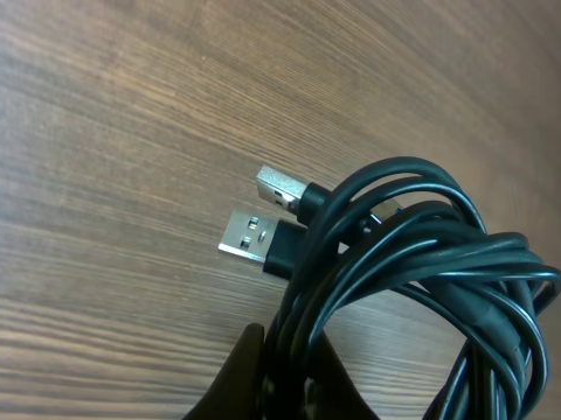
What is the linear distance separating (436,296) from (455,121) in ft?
1.072

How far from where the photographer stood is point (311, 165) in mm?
286

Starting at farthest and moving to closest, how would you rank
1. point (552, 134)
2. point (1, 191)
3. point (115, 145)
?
point (552, 134) → point (115, 145) → point (1, 191)

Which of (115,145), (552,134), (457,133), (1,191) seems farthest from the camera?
(552,134)

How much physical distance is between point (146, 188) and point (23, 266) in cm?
7.4

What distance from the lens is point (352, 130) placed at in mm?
306

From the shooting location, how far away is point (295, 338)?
84 mm

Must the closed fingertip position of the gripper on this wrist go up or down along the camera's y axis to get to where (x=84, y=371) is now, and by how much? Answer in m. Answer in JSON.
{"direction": "down", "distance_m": 0.056}

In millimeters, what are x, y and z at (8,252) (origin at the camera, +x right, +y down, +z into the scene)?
(-138, 22, 193)

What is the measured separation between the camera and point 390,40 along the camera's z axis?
1.079 ft

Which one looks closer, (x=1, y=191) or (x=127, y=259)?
(x=1, y=191)

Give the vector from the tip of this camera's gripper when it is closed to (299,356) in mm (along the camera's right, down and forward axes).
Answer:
(4, -1, -11)

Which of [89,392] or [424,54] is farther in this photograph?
[424,54]

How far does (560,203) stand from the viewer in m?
0.481

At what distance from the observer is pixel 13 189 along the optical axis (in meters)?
0.194

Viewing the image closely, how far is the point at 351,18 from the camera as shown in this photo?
12.08 inches

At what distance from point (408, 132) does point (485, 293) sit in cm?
26.9

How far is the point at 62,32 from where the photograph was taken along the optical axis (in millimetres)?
205

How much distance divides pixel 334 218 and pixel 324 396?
44 millimetres

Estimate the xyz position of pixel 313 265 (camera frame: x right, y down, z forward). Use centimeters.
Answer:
(0.8, 1.3, 9.0)

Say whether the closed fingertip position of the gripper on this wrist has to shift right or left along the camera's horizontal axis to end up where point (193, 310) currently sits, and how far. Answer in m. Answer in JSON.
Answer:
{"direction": "left", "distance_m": 0.056}

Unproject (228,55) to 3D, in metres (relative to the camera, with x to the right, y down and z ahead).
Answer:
(-0.035, -0.103, 0.253)

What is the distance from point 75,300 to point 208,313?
0.078 meters

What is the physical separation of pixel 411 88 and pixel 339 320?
0.216 meters

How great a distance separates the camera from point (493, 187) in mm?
406

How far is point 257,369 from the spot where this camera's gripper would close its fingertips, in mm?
21

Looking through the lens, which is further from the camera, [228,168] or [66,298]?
[228,168]
